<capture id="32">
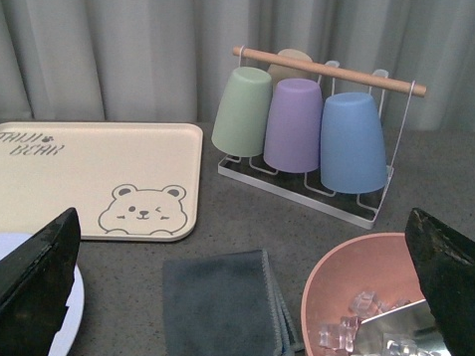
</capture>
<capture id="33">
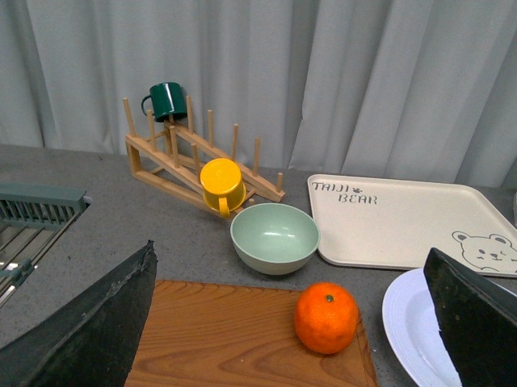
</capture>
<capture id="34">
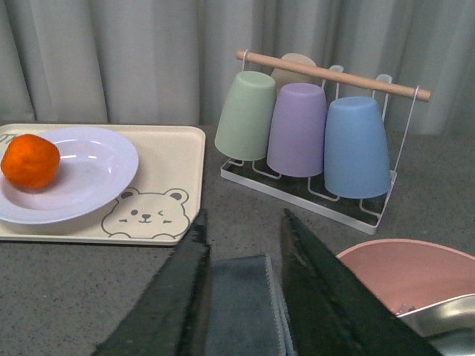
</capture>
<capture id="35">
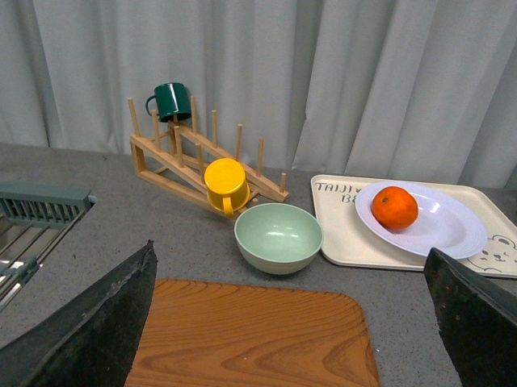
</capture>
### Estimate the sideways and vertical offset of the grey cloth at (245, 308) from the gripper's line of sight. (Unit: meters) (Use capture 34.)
0.034 to the right and 0.284 down

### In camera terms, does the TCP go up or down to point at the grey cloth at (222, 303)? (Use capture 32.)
down

